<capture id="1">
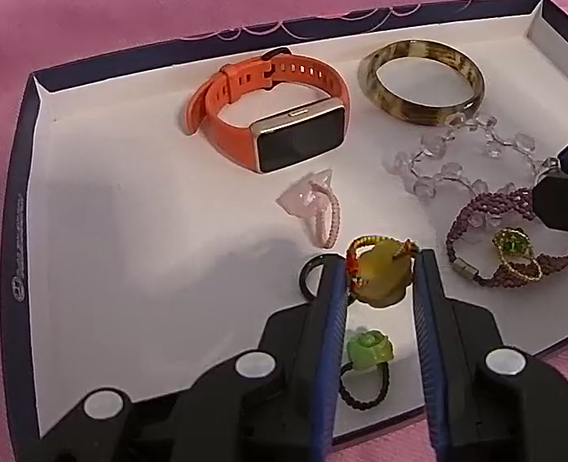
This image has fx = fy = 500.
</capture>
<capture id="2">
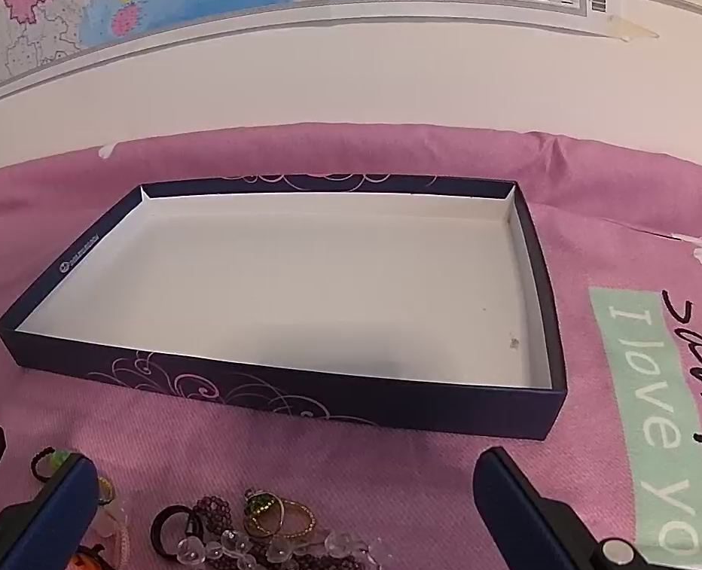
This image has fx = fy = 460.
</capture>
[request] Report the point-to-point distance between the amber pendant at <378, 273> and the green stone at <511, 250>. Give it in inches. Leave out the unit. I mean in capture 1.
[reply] 3.5
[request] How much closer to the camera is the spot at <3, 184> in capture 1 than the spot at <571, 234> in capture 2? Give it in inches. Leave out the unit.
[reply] 3.3
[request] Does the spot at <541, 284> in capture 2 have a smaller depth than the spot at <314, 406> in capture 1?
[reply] No.
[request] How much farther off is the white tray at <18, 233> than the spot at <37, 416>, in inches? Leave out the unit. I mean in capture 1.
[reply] 1.3
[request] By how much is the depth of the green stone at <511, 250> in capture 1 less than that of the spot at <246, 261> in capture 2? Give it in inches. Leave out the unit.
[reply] 4.3
